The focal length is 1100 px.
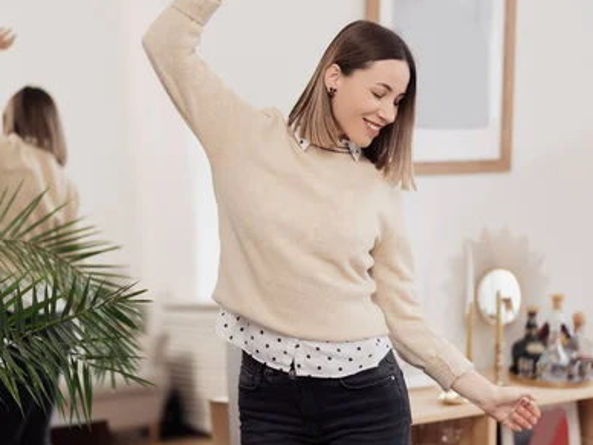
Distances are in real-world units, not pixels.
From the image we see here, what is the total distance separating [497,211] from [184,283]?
104 centimetres

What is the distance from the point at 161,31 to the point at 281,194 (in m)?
0.35

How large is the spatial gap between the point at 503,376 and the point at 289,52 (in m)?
1.12

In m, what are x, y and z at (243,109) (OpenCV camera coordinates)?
(-0.09, -0.20, 1.97)

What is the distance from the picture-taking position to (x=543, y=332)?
3113 millimetres

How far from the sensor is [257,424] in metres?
1.97

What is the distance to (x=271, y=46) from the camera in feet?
9.09

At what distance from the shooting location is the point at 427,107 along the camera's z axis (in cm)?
302

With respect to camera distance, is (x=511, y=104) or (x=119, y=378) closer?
(x=119, y=378)

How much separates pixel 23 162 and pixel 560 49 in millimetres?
1653

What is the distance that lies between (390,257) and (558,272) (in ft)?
4.70

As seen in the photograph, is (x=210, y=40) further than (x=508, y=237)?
No

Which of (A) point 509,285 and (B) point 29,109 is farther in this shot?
(A) point 509,285

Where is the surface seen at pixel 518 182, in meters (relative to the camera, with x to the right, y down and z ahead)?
(0.65, -0.12, 3.23)

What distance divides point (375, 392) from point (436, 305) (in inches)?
45.5

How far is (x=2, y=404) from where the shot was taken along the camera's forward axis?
2483 millimetres

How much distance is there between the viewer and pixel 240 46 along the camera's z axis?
273 cm

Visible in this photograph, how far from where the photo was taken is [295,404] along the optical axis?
1953 mm

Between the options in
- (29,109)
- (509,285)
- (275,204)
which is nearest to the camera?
(275,204)

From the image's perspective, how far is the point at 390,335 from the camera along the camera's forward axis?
2.09m

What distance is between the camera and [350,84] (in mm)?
1947

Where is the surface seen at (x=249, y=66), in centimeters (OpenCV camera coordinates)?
(-12, -39, 275)

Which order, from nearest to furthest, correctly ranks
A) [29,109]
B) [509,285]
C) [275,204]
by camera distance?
[275,204]
[29,109]
[509,285]
